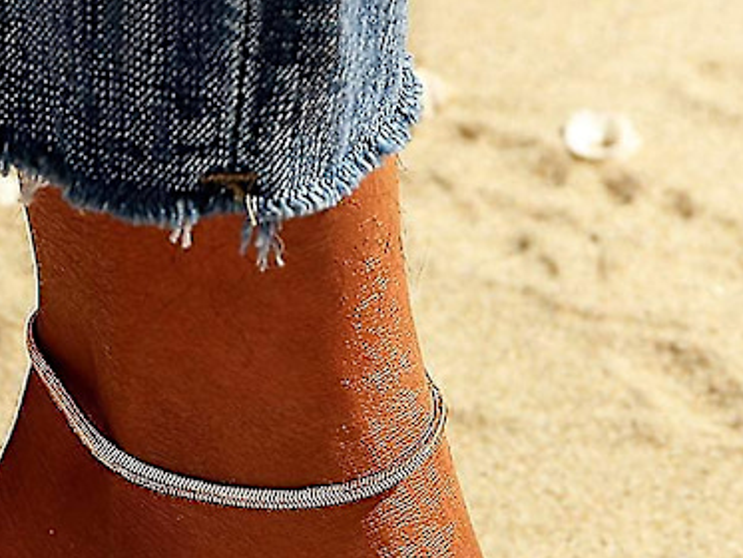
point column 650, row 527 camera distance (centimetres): 70
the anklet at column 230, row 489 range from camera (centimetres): 50
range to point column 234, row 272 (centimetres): 47
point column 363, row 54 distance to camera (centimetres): 42
